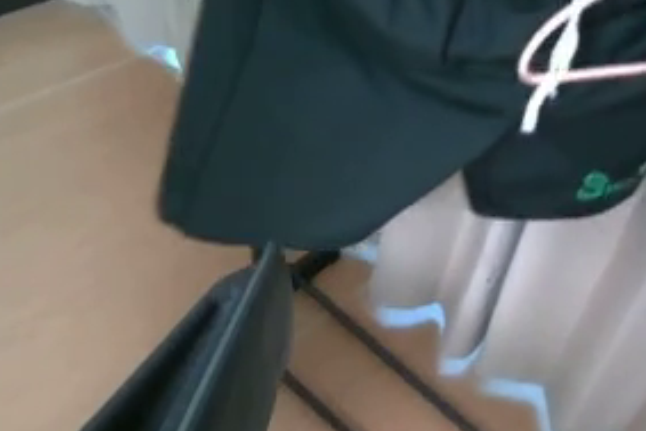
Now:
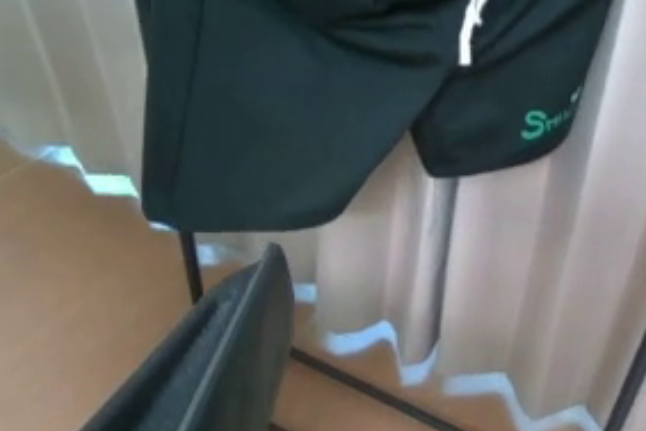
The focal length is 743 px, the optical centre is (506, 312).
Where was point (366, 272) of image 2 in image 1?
[429, 253]
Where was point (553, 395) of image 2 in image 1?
[585, 425]
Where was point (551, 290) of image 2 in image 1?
[602, 335]
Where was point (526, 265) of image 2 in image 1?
[585, 297]
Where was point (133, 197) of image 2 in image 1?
hidden
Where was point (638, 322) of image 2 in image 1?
out of view
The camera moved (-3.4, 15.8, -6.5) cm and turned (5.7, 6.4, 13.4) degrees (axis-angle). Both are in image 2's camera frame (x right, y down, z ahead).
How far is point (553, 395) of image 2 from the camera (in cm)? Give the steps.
Same point in image 1: (585, 425)
Lens distortion: small
Without the rotation = (585, 425) rotated by (-5.7, -6.4, -13.4) degrees = (536, 488)
Disparity in y = 488 - 395 = 93 px
Pixels from centre = 488 - 312 = 176 px
Depth = (focal length * move down - pixels from centre * move ahead) / disparity = (743 * 15.8 - 176 * (-6.5)) / 93 = (11739.4 - (-1144)) / 93 = 12883.4 / 93 = 138.5 cm
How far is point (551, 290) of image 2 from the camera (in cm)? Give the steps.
Same point in image 1: (602, 335)
Lens distortion: small
Without the rotation = (602, 335) rotated by (-5.7, -6.4, -13.4) degrees = (531, 395)
Disparity in y = 395 - 290 = 105 px
Pixels from centre = 395 - 312 = 83 px
Depth = (focal length * move down - pixels from centre * move ahead) / disparity = (743 * 15.8 - 83 * (-6.5)) / 105 = (11739.4 - (-539.5)) / 105 = 12278.9 / 105 = 116.9 cm
